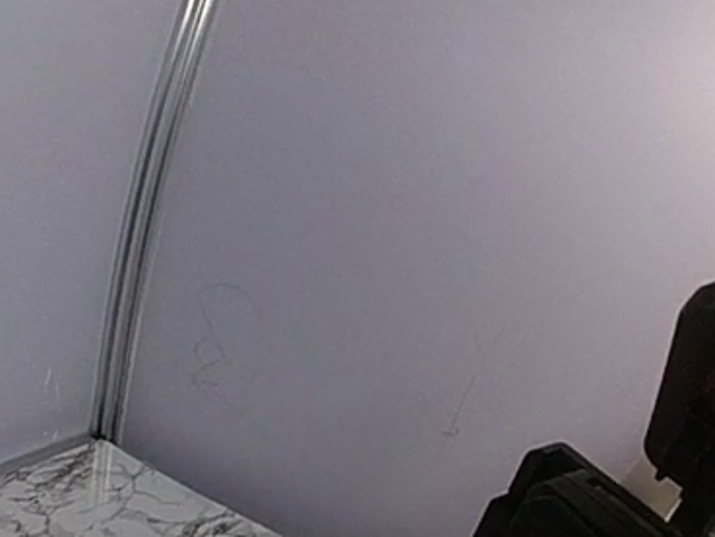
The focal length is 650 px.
Depth to the point at (429, 431), please. [centimetres] Leave out the unit.
69.5
am i right that the point at (97, 8) is further from camera than the point at (233, 479)
no
What is the true 3D distance from the point at (200, 512) to the point at (564, 336) in centimetres? Leave out the unit.
45.1
Where along the depth axis is the point at (200, 512), counting from the camera in centimetres? Leave out the unit.
70.5
please estimate depth for the point at (564, 336)
[centimetres] Leave out the unit.
63.5
For the log: distance between the point at (547, 307) and the point at (429, 431) in centimetres? Leave out the unit.
18.8
Give me the range from the camera to the point at (547, 307). [centimetres] Leave out the unit.
64.1
